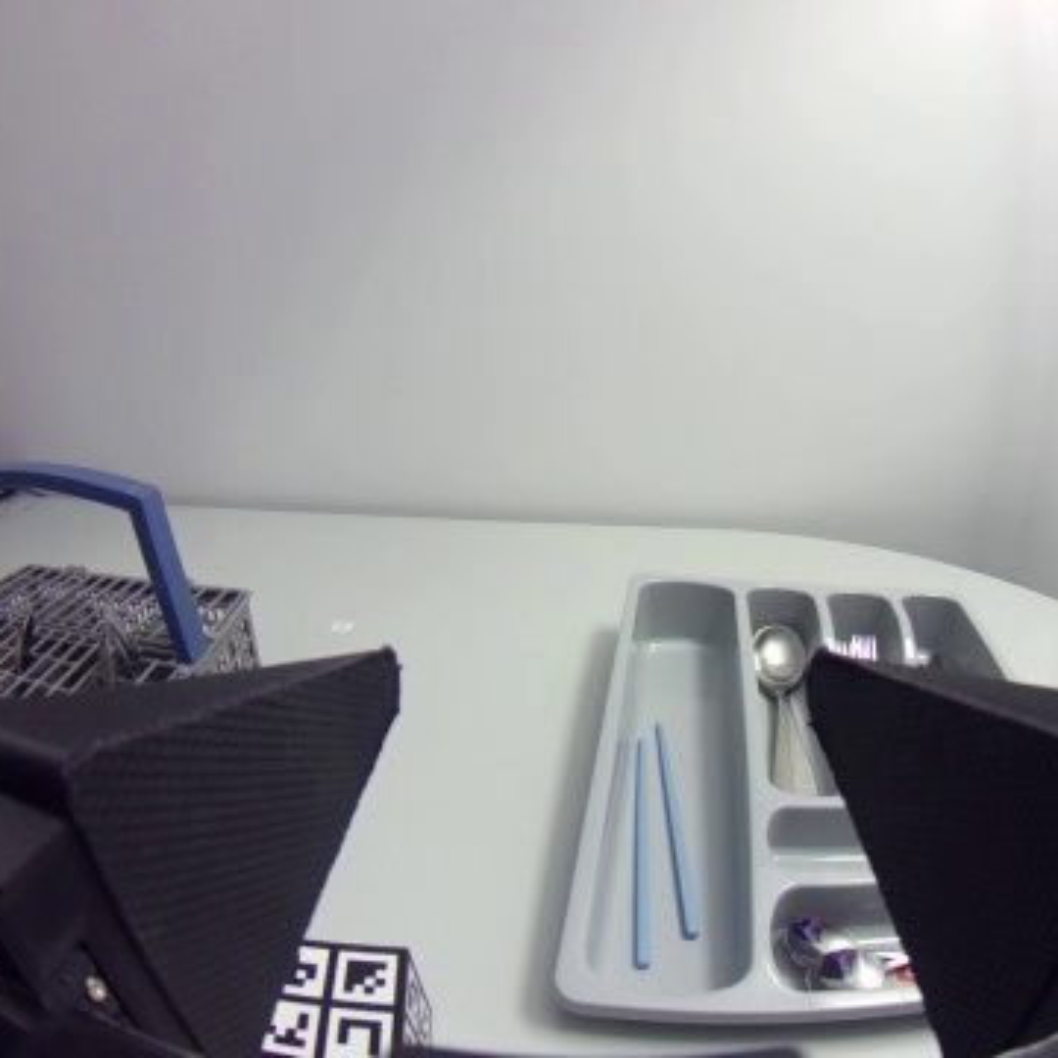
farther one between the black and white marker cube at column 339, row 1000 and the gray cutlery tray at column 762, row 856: the gray cutlery tray
